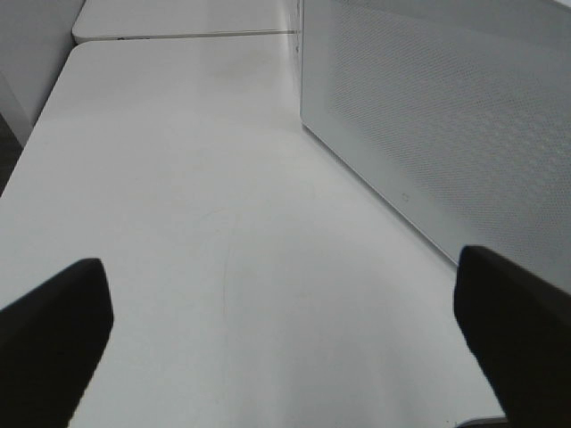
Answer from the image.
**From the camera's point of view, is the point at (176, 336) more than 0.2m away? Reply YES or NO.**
YES

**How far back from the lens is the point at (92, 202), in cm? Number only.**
48.4

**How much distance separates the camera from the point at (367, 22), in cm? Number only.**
37.1

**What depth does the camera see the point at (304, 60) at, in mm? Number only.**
478

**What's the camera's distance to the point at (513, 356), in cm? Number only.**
9.7

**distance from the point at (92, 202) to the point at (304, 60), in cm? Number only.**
27.9

